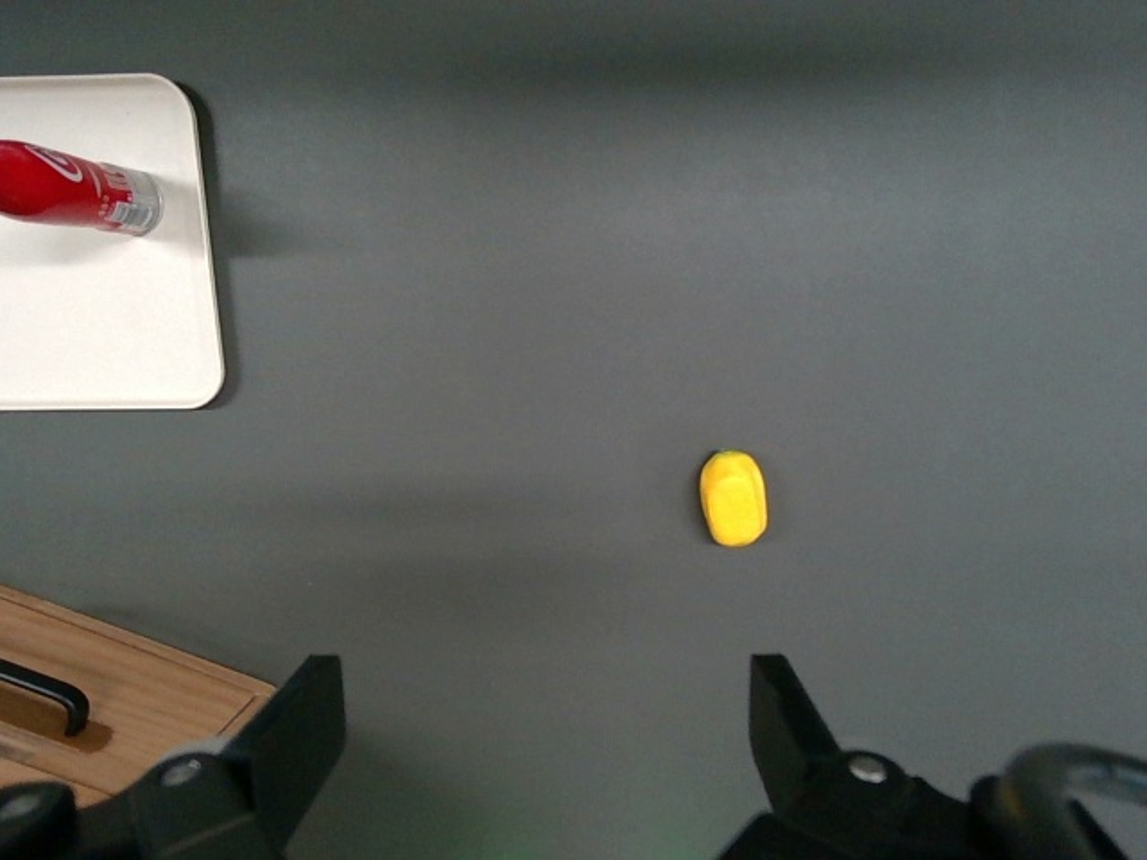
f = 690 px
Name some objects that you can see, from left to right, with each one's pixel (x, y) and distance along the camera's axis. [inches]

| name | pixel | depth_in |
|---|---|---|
| red soda can | [38, 183] | 17.4 |
| white tray | [90, 318] | 22.9 |
| wooden drawer box | [147, 697] | 22.4 |
| yellow oval object | [732, 484] | 21.5 |

